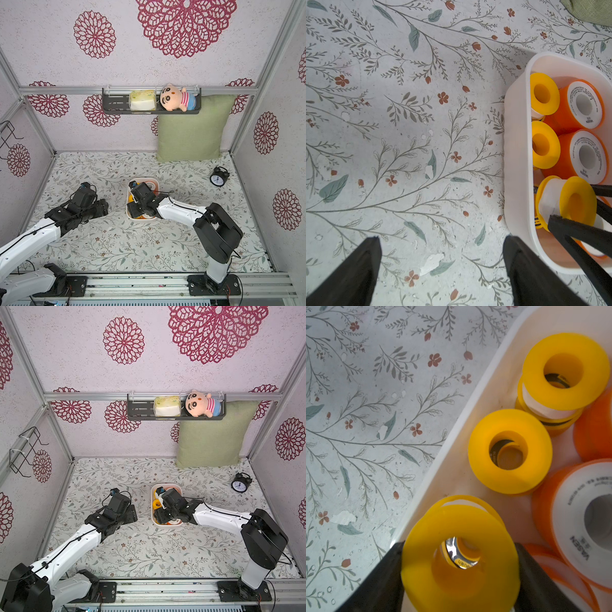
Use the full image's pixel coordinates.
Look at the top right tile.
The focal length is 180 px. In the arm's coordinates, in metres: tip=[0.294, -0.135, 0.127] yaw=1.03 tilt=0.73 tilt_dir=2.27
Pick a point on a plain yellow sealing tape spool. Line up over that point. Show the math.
Plain yellow sealing tape spool: at (576, 200)
Where the gripper would land: (417, 214)
Offset right in the image ≈ 0.149 m
Offset up in the image ≈ 0.017 m
Image right, in the arm's axes = (cos(yaw), sin(yaw)) = (cos(1.03), sin(1.03)) = (0.515, 0.857)
Image up, in the arm's axes = (-sin(yaw), cos(yaw)) = (-0.857, 0.515)
Move = offset right · image right + offset up · image up = 0.149 · (0.515, 0.857) + 0.017 · (-0.857, 0.515) = (0.062, 0.136) m
Goal = tip + move = (0.294, -0.135) + (0.062, 0.136) = (0.356, 0.001) m
Length of the move = √(0.062² + 0.136²) = 0.149 m
Lined up before the move (within 0.02 m)? 0.149 ≥ 0.02, so no
